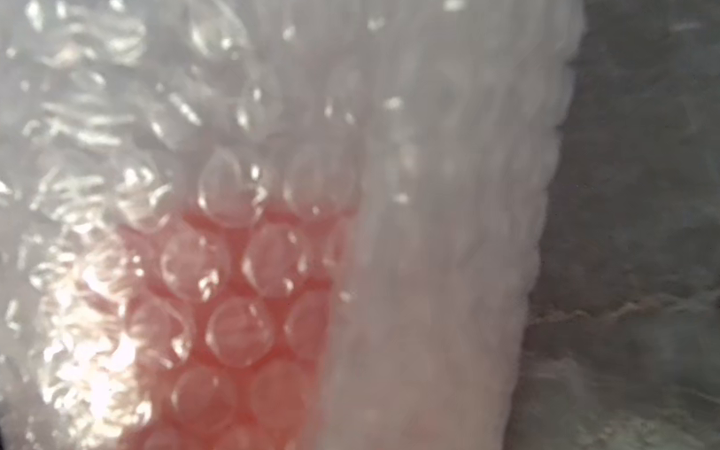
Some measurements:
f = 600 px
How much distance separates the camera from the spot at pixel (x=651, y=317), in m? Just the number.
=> 0.120
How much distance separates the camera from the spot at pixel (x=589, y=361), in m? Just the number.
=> 0.129
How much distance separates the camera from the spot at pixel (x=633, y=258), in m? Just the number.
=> 0.121
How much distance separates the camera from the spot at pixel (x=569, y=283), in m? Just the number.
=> 0.130
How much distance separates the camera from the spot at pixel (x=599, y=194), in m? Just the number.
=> 0.123
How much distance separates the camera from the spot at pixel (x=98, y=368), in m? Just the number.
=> 0.086
